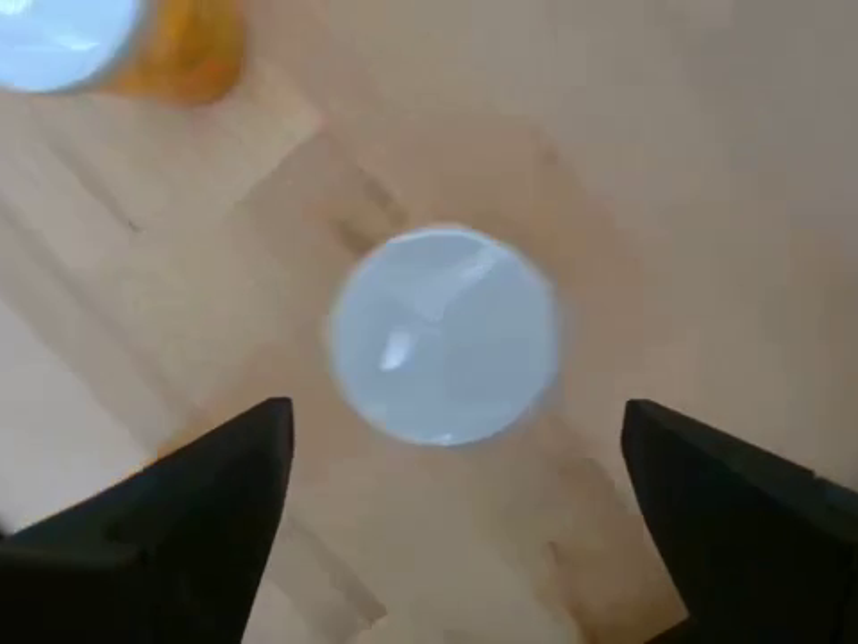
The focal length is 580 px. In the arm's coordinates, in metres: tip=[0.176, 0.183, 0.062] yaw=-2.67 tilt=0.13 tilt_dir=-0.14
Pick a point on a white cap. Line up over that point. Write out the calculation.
White cap: pixel (34, 45)
Where the gripper would land: (469, 410)
Offset right in the image ≈ -0.078 m
Offset up in the image ≈ 0.067 m
Image right, in the arm's axes = (cos(yaw), sin(yaw)) = (cos(-2.67), sin(-2.67)) = (-0.891, -0.454)
Image up, in the arm's axes = (-sin(yaw), cos(yaw)) = (0.454, -0.891)
Move = offset right × image right + offset up × image up = -0.078 × (-0.891, -0.454) + 0.067 × (0.454, -0.891) = (0.100, -0.024) m
New position = tip + move = (0.176, 0.183) + (0.100, -0.024) = (0.276, 0.159) m
Distance to move = √(0.100² + (-0.024)²) = 0.103 m
Lined up before the move (within 0.02 m)? 0.103 ≥ 0.02, so no
